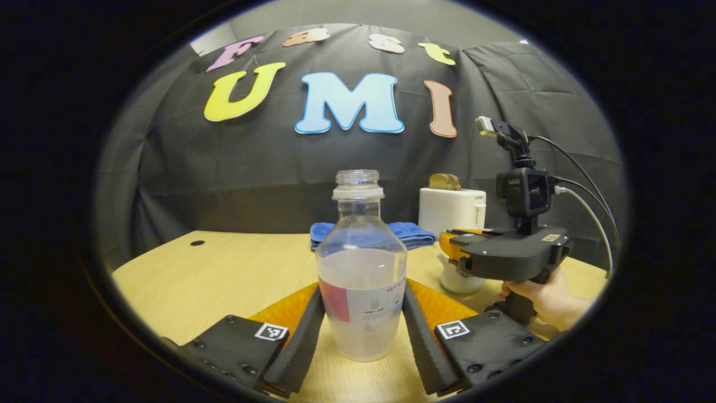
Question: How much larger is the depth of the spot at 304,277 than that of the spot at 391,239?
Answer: 7.6 inches

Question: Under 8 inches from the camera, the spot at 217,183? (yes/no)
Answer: no

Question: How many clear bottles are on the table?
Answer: One

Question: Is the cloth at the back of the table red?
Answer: No, it's blue

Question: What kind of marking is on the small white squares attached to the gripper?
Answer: Black-and-white square tag patterns

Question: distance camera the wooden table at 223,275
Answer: 10.5 inches

